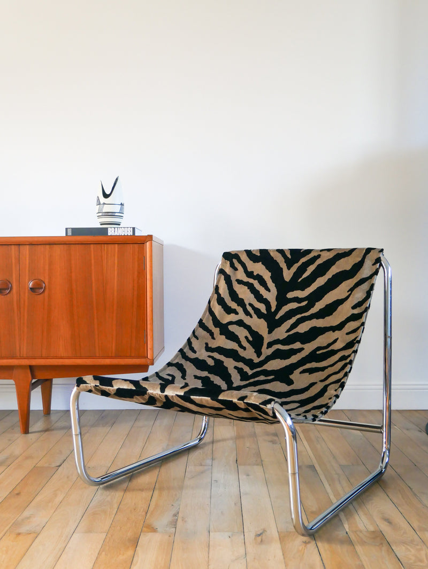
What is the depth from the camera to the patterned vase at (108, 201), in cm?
213.3
